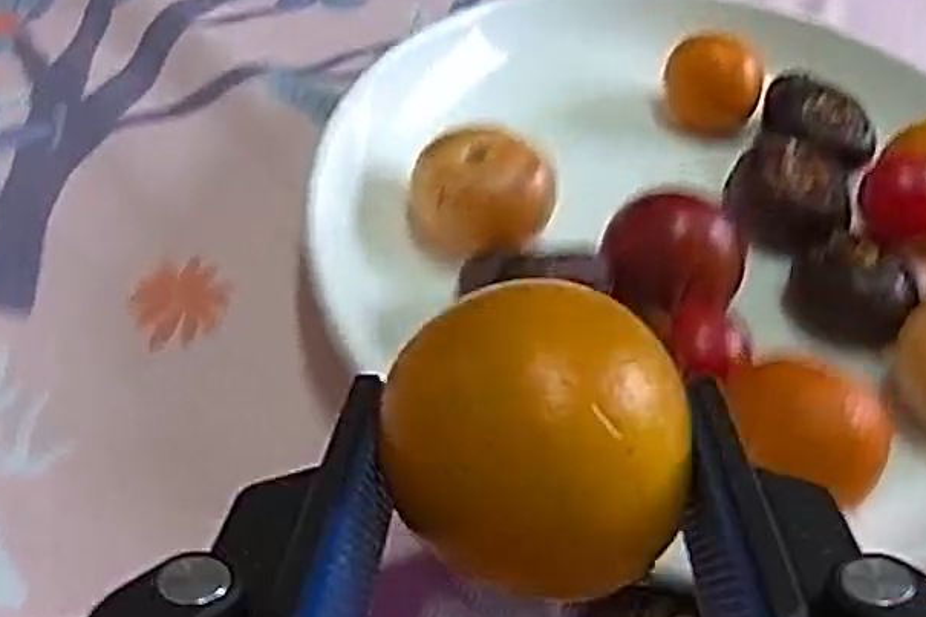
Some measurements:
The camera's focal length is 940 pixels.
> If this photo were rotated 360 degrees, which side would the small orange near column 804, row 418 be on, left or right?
right
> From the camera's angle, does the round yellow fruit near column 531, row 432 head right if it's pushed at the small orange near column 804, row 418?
yes
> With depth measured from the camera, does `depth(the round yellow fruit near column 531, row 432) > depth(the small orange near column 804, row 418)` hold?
no
